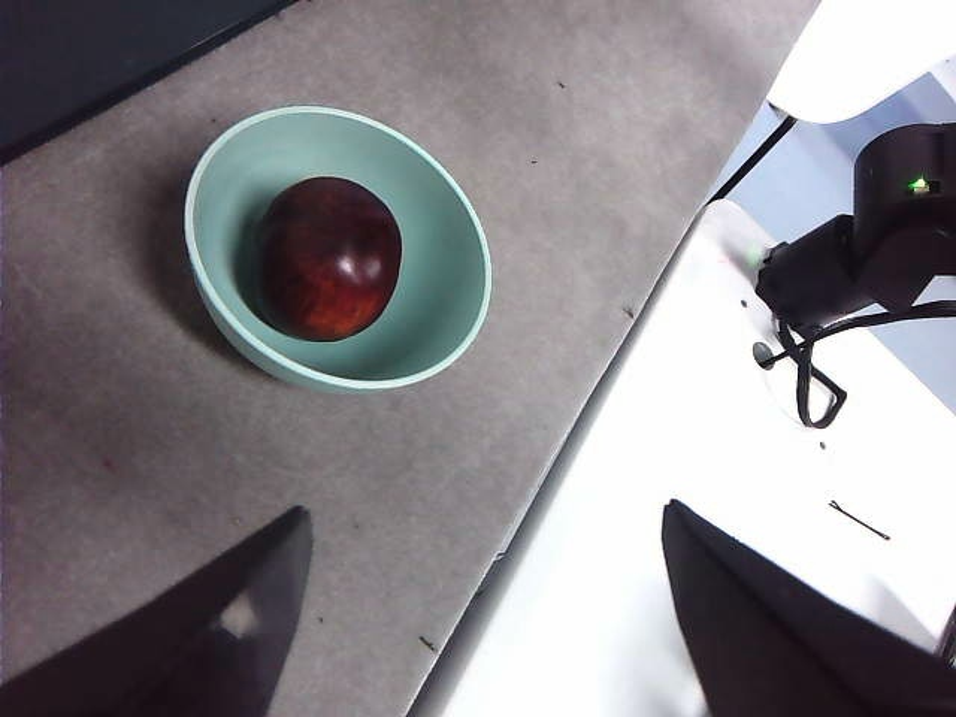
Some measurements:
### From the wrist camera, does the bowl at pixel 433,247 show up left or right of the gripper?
left

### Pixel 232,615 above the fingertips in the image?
no

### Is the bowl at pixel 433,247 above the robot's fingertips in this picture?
yes

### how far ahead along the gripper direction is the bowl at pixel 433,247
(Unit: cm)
20.5

